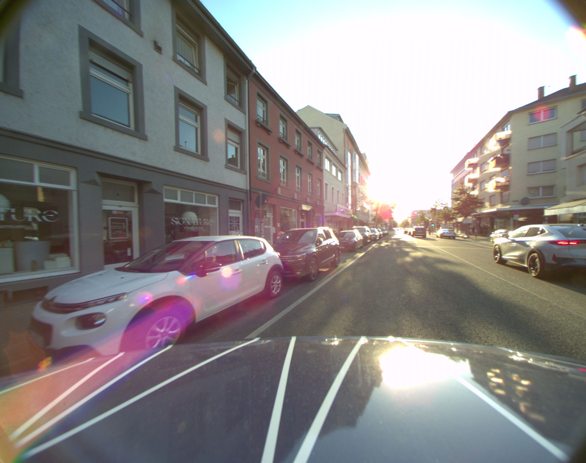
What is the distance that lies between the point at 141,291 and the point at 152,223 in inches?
194

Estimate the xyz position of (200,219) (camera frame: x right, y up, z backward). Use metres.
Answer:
(-4.44, 0.67, -9.74)

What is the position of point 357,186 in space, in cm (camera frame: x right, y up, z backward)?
(1101, 830, -3601)

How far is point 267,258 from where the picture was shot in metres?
4.71

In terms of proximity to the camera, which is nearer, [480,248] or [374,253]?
[374,253]

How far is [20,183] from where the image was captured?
424 cm

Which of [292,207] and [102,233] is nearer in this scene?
[102,233]

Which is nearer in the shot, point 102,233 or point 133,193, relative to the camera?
point 102,233

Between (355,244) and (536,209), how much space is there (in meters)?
28.1

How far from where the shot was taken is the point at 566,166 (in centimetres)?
1799

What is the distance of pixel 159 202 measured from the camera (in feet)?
21.8

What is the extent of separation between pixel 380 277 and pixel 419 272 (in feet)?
6.04

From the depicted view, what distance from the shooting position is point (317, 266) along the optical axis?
21.4ft

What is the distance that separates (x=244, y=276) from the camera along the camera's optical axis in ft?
12.4

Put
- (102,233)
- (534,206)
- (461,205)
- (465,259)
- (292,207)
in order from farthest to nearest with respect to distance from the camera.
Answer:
(461,205) > (534,206) > (292,207) > (465,259) > (102,233)

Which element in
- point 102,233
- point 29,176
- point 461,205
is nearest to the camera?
point 29,176

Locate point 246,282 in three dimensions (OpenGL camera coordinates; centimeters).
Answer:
(-88, -91, -381)

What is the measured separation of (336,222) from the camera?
2595cm

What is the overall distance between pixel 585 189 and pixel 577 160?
103 inches

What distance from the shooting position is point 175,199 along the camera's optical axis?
285 inches

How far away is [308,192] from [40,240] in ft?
54.6

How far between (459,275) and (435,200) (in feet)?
169

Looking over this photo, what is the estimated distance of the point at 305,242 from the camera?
8.73m
